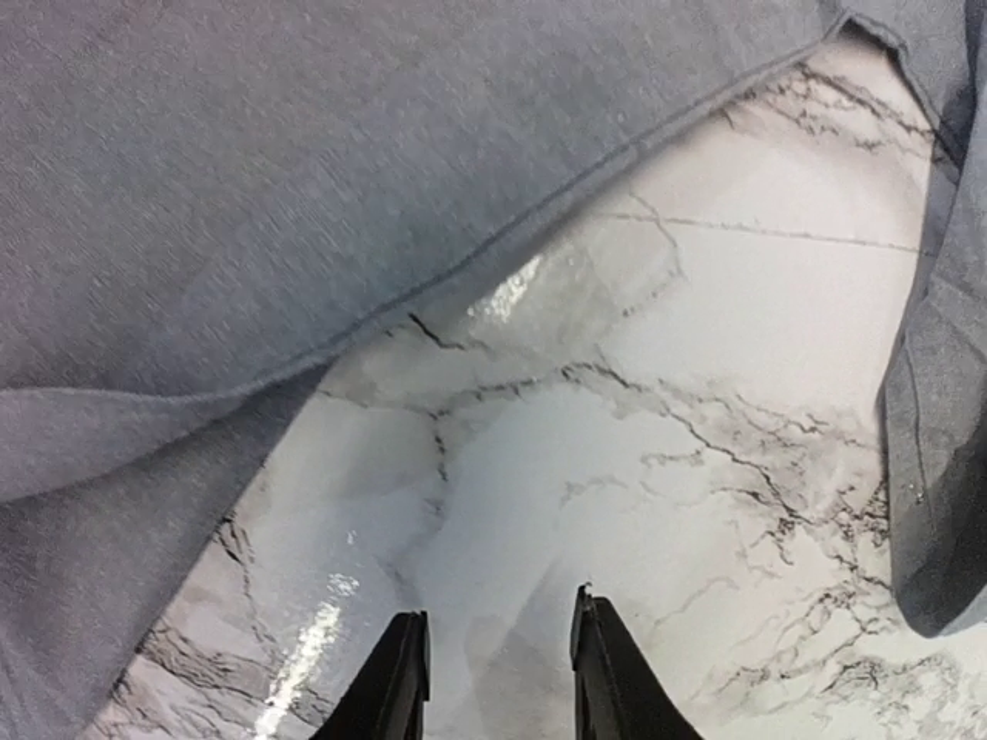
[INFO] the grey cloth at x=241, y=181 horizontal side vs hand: left
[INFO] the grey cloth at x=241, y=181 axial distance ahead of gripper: 2 in
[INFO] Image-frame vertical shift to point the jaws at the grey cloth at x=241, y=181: up
